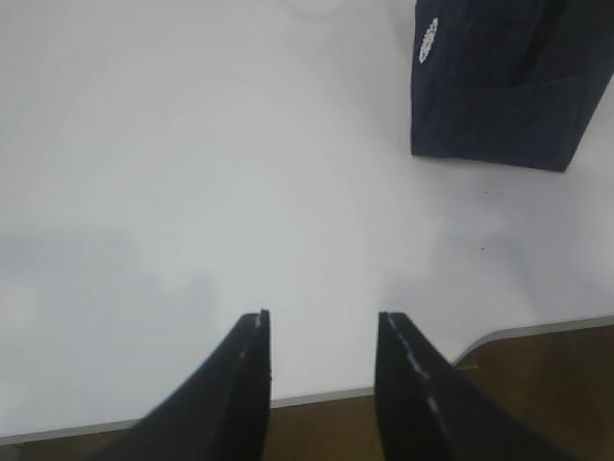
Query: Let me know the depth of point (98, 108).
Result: about 49.9 cm
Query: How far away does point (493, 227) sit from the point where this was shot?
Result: about 39.1 cm
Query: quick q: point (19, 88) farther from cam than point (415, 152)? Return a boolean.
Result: true
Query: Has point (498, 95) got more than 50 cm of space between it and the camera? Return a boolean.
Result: false
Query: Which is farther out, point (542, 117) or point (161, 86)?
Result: point (161, 86)
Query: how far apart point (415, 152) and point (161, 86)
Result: about 26.3 cm
